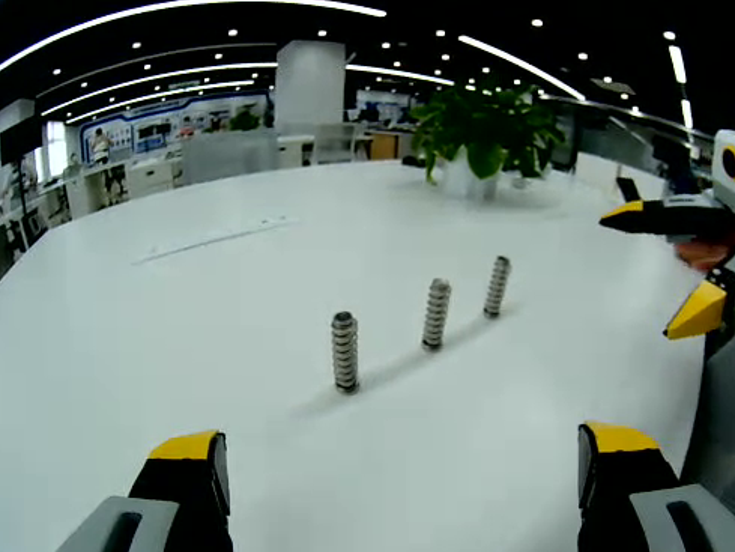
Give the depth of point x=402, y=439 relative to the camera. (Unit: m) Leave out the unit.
0.171
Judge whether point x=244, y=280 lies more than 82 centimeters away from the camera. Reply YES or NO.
NO.
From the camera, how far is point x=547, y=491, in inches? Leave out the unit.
5.0
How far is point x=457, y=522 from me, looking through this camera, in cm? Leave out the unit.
12.0
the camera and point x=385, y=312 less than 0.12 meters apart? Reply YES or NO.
NO.
